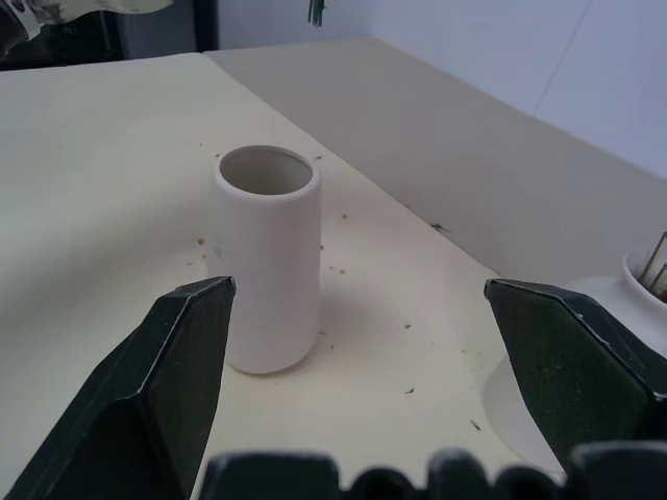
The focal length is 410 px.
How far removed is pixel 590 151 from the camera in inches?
27.00

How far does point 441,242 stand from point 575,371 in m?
0.37

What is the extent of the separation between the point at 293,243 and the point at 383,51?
81.4 cm

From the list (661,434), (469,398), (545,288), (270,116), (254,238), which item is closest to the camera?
(661,434)

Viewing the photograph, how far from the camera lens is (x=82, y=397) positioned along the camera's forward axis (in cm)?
5.8

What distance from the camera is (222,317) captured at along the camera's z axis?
0.313 ft

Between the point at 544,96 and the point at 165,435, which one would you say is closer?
the point at 165,435

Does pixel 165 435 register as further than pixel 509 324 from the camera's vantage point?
No

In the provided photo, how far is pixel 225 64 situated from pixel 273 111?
190mm

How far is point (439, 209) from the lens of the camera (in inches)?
18.72

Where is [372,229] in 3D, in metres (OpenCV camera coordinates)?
(0.047, -0.020, 0.428)

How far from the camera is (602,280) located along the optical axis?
21.6 cm

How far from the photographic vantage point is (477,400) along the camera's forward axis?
29.8 centimetres

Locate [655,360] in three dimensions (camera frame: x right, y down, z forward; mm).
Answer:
(51, 17, 63)

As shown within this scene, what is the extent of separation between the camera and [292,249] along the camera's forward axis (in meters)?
0.22

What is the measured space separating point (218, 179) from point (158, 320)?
0.15m

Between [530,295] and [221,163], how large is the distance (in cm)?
17.6

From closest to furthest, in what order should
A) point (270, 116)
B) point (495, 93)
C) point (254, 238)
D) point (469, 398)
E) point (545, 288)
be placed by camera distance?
point (545, 288), point (254, 238), point (469, 398), point (270, 116), point (495, 93)

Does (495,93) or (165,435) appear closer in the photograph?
(165,435)

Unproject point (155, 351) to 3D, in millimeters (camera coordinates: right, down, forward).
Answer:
(-27, 16, 64)

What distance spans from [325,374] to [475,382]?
115mm

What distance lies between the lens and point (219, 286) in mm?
92

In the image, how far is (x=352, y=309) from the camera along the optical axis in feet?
1.12
